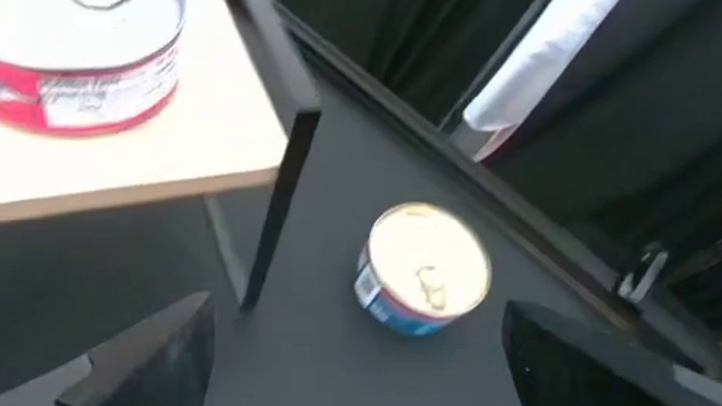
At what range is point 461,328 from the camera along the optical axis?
366 millimetres

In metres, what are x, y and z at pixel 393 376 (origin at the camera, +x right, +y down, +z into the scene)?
(0.021, 0.114, 0.324)

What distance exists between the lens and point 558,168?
4.325 feet

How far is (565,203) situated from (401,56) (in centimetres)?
62.0

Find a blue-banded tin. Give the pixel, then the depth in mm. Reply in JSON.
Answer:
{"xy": [424, 269], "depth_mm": 334}

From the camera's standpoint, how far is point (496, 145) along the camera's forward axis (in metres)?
1.302

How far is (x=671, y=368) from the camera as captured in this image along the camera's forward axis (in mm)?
75

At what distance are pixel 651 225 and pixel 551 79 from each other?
592mm

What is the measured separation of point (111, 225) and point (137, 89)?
17.3cm

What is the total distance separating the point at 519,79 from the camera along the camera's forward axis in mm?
1223

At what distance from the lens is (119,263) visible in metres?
0.302

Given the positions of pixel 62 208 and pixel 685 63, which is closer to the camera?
pixel 62 208

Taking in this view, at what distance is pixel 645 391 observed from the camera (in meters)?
0.069

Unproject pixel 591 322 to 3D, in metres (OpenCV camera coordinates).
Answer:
(0.187, 0.098, 0.416)

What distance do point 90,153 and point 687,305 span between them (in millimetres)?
1855

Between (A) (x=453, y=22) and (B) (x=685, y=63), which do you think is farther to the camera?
(A) (x=453, y=22)

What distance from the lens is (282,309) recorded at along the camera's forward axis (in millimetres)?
323

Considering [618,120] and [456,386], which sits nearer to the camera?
[456,386]
